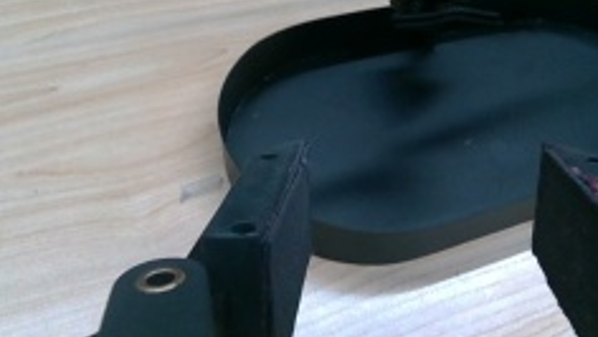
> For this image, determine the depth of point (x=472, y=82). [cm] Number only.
33.4
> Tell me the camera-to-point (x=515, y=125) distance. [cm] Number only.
31.2
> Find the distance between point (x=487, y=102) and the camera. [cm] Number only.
32.4
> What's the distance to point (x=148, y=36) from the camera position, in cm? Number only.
35.8
